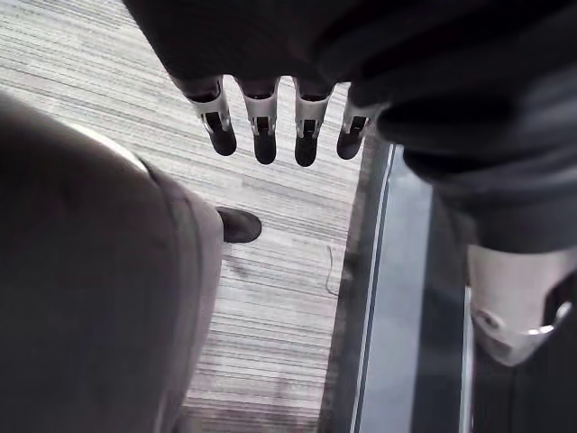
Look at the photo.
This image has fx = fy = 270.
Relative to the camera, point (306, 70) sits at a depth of 7.8 cm.
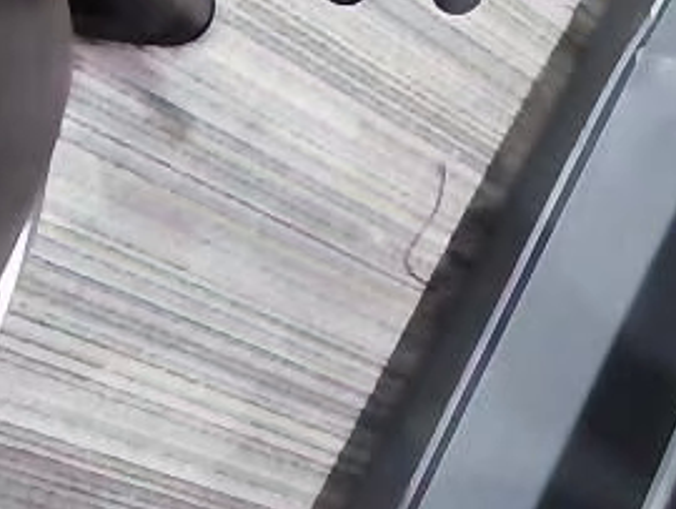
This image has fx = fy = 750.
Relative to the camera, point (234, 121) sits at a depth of 59.3 cm.
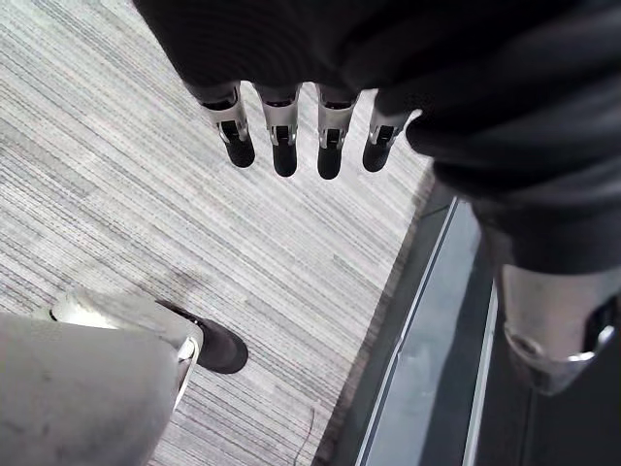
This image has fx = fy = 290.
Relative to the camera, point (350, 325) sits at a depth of 61.6 cm.
